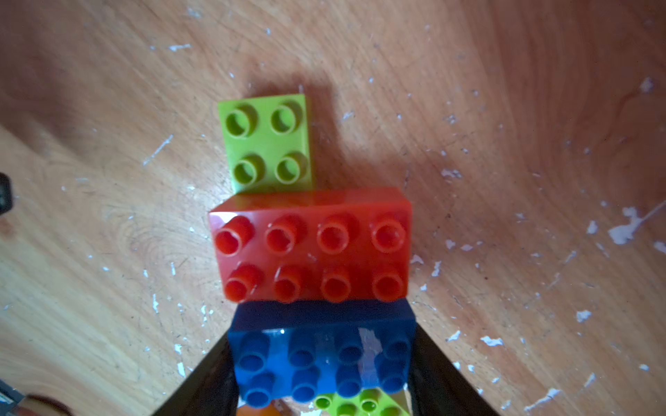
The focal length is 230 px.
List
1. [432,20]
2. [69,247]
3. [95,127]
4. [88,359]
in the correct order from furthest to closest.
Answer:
[88,359] → [69,247] → [95,127] → [432,20]

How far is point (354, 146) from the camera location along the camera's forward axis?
0.337 ft

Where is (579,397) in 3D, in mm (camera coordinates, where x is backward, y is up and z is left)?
(-135, -105, -146)

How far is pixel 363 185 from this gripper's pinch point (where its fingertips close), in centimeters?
6.2

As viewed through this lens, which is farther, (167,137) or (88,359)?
(88,359)

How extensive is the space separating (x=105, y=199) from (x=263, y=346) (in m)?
0.11

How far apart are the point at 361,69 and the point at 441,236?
7.9 cm

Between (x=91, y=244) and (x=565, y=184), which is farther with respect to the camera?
(x=91, y=244)

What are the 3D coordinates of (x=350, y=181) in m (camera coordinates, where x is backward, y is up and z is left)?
(-0.107, 0.009, -0.011)

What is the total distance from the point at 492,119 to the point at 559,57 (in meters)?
0.03

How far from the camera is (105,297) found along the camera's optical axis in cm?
13.6

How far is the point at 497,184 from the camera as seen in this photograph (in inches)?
4.08

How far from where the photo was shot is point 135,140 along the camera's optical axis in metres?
0.11

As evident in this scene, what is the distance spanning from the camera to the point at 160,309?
0.14 metres

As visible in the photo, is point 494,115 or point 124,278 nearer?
point 494,115

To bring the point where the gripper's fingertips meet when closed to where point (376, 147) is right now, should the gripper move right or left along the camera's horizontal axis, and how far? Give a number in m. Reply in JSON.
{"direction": "right", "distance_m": 0.021}

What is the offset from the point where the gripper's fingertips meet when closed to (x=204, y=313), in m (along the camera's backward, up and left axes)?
(-0.039, -0.009, 0.071)

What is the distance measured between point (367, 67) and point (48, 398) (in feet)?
0.95

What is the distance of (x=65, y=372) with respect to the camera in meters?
0.16

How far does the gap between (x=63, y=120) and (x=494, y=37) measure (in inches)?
7.41

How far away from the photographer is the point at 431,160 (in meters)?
0.10

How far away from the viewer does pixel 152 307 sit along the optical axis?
0.446 feet

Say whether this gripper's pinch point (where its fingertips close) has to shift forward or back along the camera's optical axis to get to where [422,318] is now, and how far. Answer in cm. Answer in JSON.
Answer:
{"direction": "forward", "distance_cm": 3.1}

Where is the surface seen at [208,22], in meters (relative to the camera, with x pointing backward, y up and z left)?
(-0.093, 0.067, 0.047)

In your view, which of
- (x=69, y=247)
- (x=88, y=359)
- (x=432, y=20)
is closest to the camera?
(x=432, y=20)

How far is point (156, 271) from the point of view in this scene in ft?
0.42

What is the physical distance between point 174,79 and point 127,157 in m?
0.04
